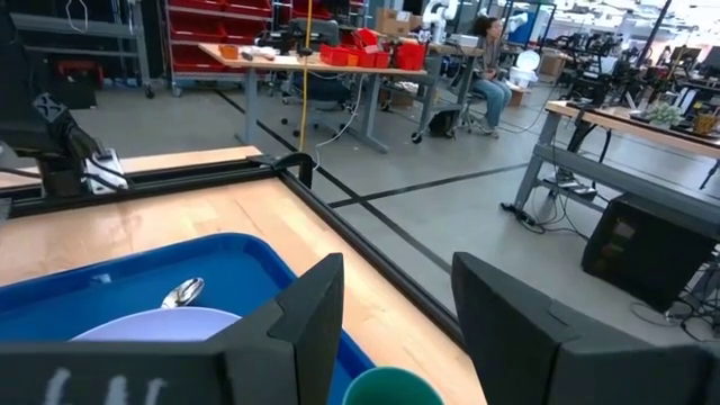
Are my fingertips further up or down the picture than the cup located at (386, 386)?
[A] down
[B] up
B
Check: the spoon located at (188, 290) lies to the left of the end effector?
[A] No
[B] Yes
B
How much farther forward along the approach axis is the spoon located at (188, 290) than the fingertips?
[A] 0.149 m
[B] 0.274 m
B
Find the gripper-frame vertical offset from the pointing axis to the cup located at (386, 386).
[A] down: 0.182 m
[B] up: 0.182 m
A
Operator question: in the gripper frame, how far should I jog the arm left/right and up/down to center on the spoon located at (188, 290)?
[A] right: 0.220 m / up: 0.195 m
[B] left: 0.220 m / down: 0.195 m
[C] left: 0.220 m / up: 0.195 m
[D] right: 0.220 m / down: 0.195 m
B
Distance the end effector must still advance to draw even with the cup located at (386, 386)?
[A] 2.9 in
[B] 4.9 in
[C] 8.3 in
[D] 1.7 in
B
